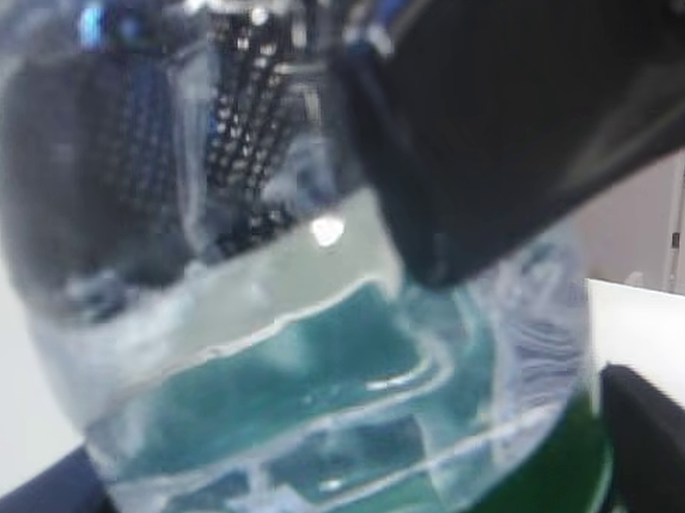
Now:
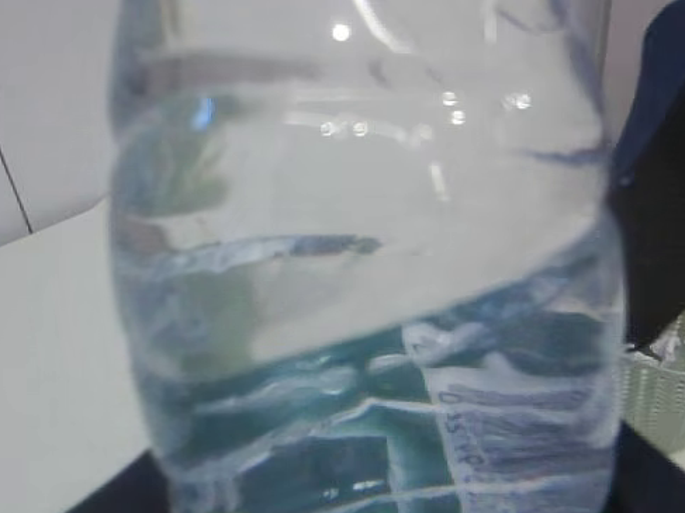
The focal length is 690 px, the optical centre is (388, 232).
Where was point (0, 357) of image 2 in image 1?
out of view
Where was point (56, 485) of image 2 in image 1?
out of view
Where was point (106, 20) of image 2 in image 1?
out of view
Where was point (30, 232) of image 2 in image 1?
out of view
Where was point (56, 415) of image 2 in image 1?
out of view
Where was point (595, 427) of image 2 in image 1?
on the gripper
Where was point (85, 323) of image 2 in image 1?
out of view
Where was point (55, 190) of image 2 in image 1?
out of view
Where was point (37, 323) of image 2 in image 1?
out of view
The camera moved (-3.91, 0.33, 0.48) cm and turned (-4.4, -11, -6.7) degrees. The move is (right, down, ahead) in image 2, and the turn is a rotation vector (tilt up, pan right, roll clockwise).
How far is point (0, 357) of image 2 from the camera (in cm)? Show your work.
Match in image 1: out of view, so can't triangulate
Depth by eye ≈ 68.7 cm
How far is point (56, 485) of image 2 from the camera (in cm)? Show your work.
Match in image 1: out of view, so can't triangulate
Depth by eye ≈ 54.6 cm
